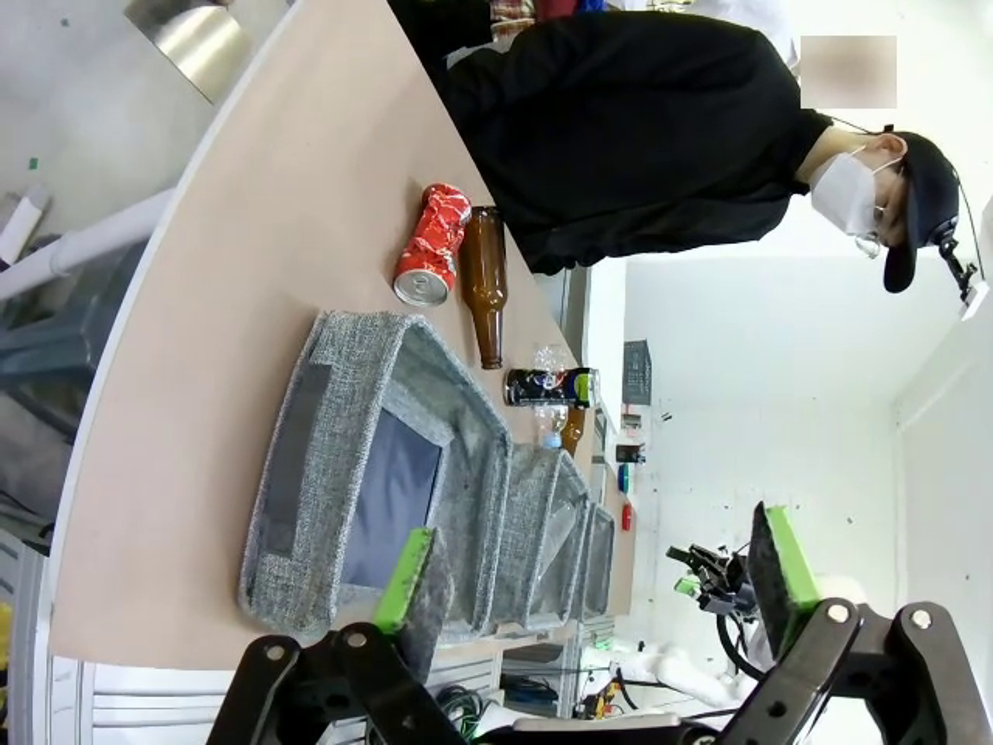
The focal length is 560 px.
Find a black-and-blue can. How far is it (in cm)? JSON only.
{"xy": [546, 387], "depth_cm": 78.9}
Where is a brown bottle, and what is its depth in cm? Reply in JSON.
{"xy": [483, 284], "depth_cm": 64.2}
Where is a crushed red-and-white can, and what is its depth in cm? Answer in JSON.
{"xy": [433, 244], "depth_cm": 51.9}
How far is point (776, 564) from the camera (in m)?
0.11
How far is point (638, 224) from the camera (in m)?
0.87
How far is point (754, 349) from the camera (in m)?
3.39
